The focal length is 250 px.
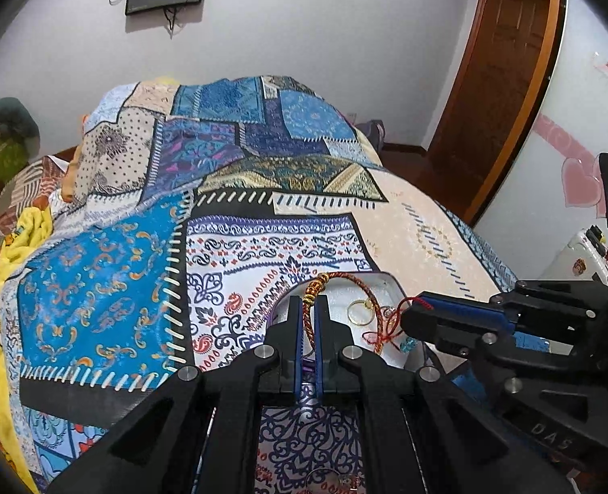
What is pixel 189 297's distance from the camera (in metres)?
0.169

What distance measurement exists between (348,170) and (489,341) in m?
0.293

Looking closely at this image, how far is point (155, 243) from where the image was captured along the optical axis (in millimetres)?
204

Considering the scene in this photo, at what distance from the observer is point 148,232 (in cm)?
20.9

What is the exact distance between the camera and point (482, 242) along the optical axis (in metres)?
0.304

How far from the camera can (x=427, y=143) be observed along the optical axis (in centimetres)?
193.5

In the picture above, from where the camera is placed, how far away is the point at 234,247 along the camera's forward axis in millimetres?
206

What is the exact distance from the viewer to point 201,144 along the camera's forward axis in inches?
17.20

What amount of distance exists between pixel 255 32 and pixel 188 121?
3.172 ft

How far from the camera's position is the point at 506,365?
63 mm

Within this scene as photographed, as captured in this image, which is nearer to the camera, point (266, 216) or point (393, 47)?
point (266, 216)

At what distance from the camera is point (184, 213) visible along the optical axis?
224 mm

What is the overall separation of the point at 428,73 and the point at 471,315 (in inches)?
82.12

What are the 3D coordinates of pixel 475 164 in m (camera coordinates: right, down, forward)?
(1.261, -0.605, 1.441)

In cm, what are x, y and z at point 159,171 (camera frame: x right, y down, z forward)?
(-27.2, -13.8, 39.3)

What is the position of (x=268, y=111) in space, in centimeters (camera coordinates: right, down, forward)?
(-9.8, -36.7, 60.1)

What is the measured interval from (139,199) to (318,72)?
1.379m

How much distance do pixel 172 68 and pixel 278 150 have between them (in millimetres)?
1043

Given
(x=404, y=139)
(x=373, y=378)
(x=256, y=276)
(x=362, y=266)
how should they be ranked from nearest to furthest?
(x=373, y=378) < (x=256, y=276) < (x=362, y=266) < (x=404, y=139)

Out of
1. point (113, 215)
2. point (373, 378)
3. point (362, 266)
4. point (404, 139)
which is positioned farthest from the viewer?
point (404, 139)

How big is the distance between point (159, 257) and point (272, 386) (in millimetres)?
169

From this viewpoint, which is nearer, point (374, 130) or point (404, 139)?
point (374, 130)
